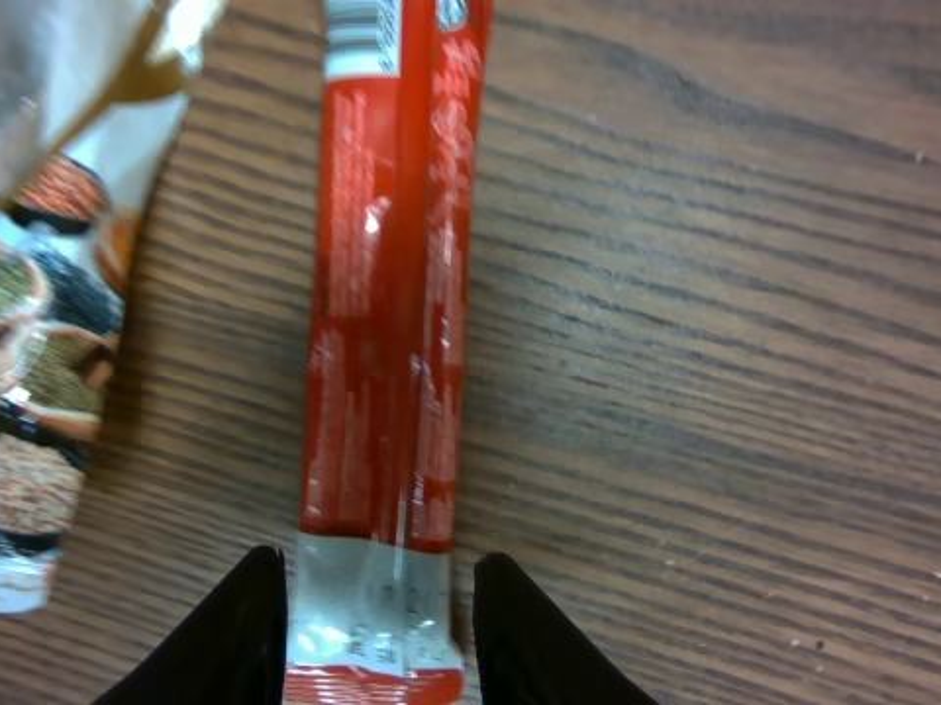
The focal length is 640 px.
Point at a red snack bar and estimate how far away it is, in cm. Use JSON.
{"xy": [373, 653], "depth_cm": 11.4}
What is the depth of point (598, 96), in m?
0.12
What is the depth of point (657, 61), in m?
0.12
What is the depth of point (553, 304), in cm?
12.0
